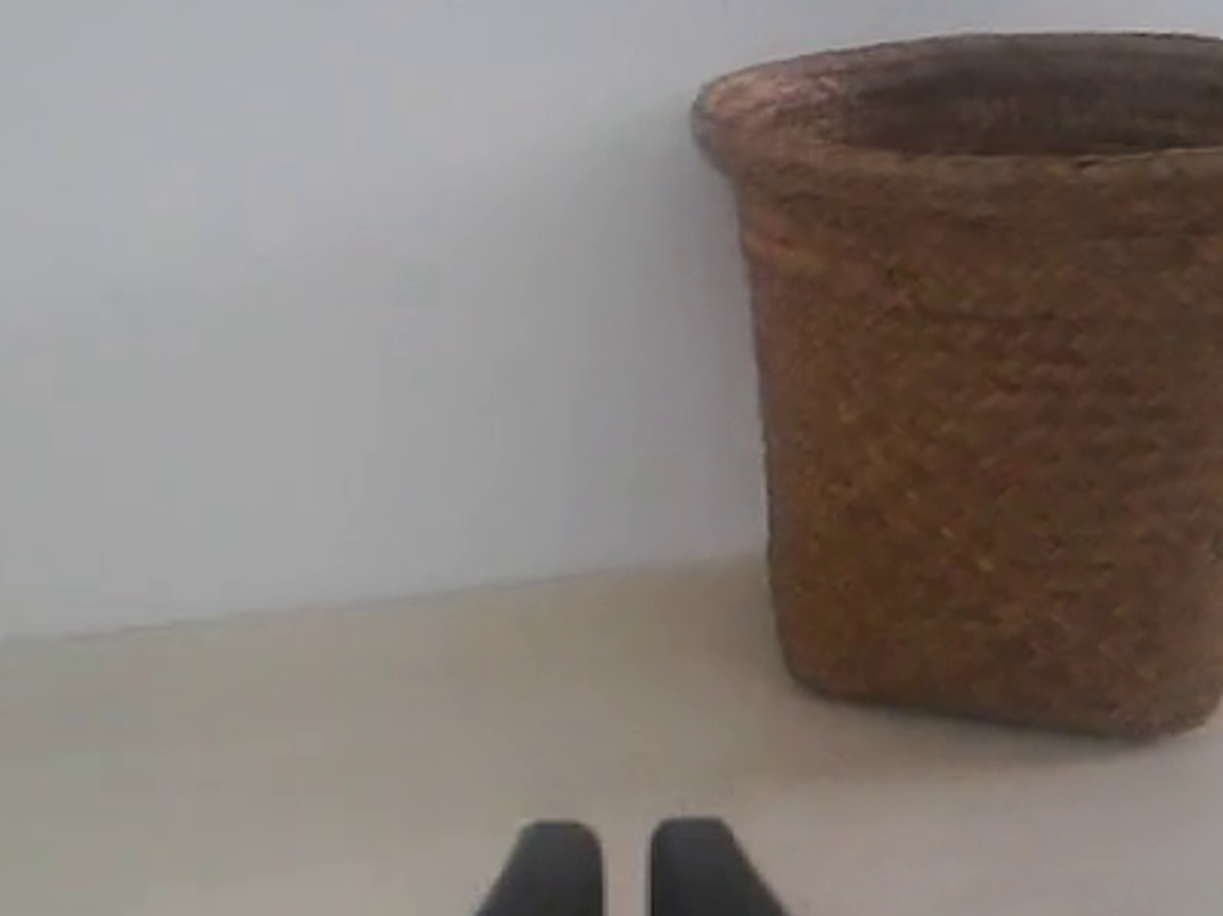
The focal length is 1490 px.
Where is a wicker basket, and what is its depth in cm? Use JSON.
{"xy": [1060, 375], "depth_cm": 47.3}
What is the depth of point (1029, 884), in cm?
47.8
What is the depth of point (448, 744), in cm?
56.6
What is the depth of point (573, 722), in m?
0.58
